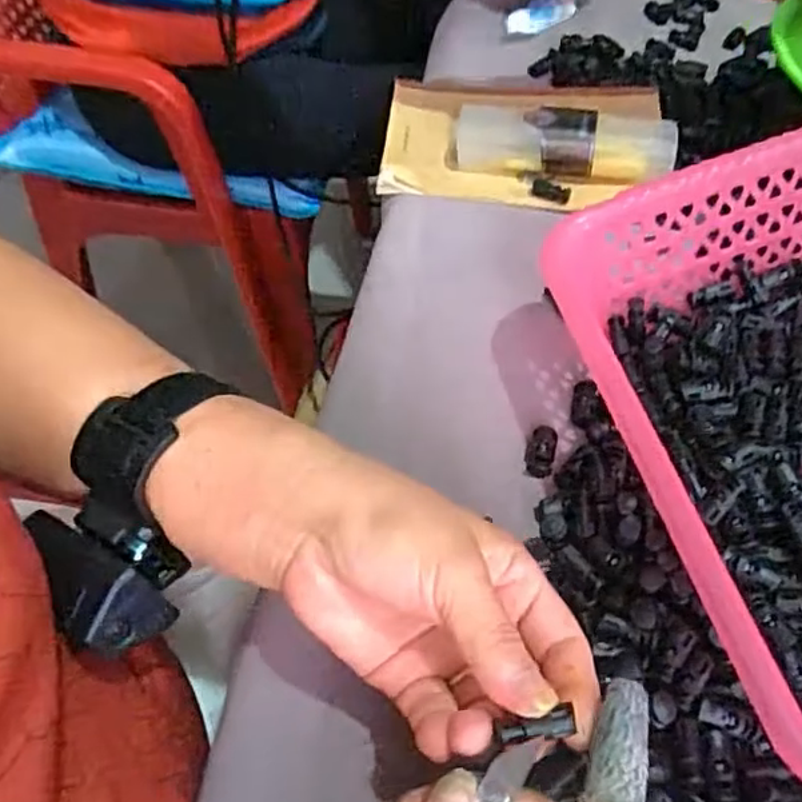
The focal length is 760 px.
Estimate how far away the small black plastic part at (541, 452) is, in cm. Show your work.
Edges: (544, 425), (537, 479)
Real size ≈ 2.9 cm
Apparent size = sqrt((544 - 537)^2 + (479 - 425)^2) = 54 px
Depth = focal length * real size / apparent size = 760 * 2.9 / 54 = 40.8 cm
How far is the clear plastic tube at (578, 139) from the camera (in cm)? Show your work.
Edges: (452, 133), (676, 154)
Real size ≈ 16.2 cm
Apparent size = sqrt((676 - 452)^2 + (154 - 133)^2) = 225 px
Depth = focal length * real size / apparent size = 760 * 16.2 / 225 = 54.7 cm
